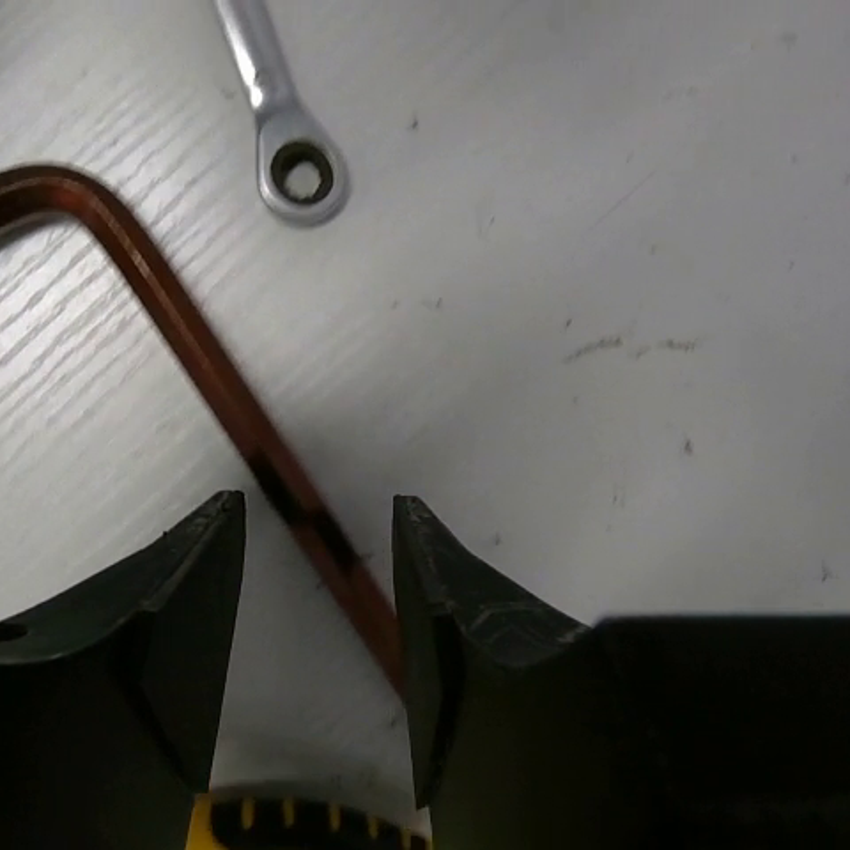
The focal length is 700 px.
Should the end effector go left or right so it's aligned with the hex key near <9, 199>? left
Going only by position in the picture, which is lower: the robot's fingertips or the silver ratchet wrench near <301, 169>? The robot's fingertips.
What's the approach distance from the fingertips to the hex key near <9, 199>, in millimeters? 41
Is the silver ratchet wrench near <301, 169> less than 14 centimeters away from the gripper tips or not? Yes.
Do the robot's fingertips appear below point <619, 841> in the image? No.
